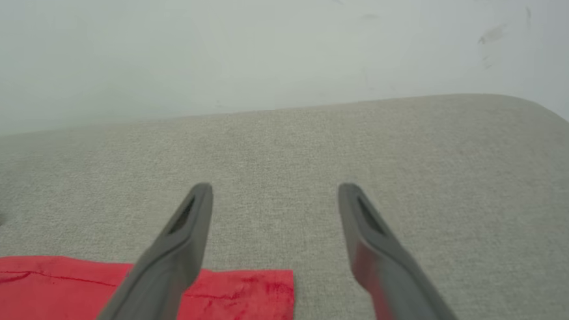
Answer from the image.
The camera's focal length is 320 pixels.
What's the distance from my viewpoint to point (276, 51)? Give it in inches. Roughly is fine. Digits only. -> 22
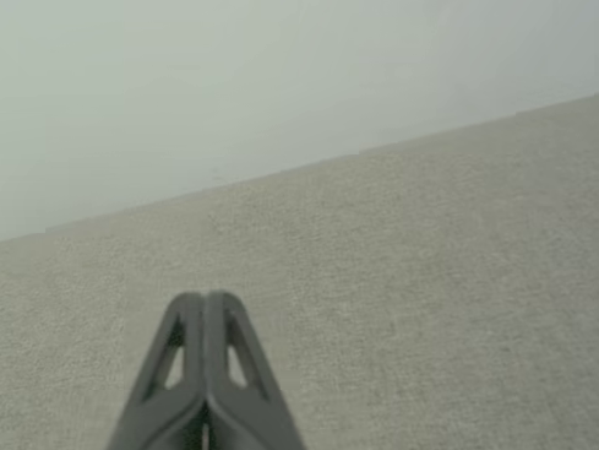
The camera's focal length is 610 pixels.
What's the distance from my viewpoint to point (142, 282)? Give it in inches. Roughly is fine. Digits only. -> 15
